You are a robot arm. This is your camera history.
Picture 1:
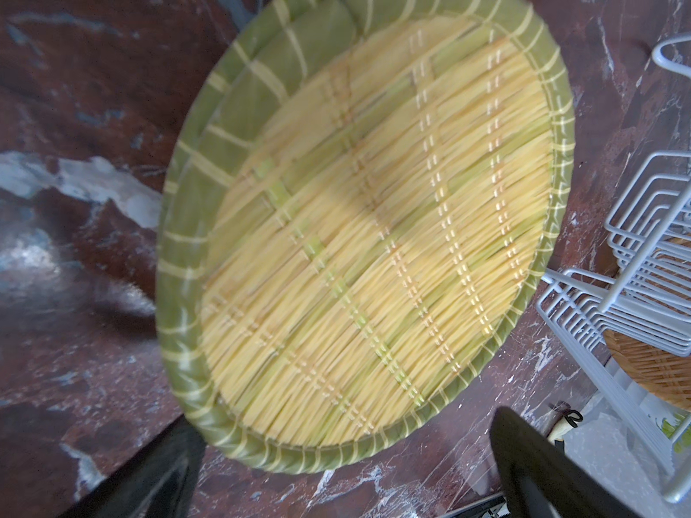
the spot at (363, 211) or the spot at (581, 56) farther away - the spot at (581, 56)
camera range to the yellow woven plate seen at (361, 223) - 10.5cm
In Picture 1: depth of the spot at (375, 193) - 10.2cm
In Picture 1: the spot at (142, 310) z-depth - 10.0cm
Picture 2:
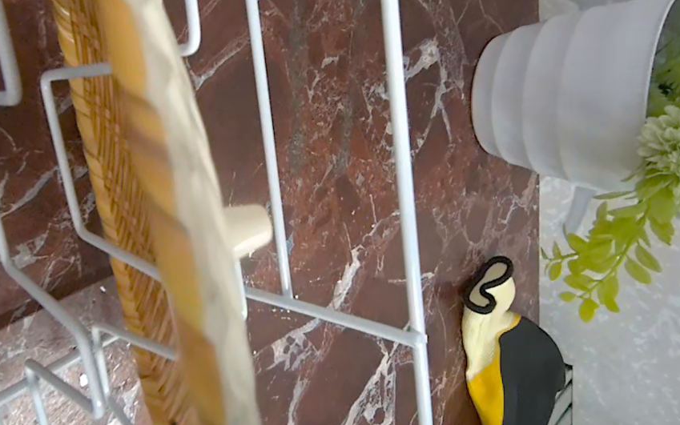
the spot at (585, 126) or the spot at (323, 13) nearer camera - the spot at (323, 13)
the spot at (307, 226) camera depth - 31.6cm
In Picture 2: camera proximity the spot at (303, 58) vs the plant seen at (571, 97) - the spot at (303, 58)
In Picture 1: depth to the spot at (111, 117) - 7.6cm
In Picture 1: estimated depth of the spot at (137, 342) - 10.4cm
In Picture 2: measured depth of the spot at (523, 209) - 53.9cm
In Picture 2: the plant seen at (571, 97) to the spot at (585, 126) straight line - 2.0cm
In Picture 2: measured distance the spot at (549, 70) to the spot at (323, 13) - 17.0cm
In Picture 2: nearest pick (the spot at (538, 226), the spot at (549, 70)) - the spot at (549, 70)
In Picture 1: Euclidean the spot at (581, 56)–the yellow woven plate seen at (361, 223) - 16.0cm
